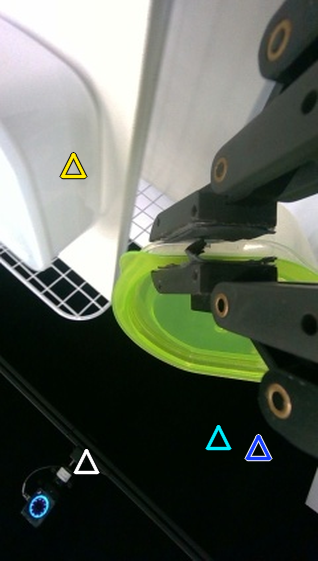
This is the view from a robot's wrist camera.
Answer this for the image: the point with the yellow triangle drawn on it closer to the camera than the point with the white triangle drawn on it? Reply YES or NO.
YES
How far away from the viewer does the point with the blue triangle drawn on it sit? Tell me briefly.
Depth: 1082 millimetres.
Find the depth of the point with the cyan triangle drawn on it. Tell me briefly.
Depth: 1070 millimetres.
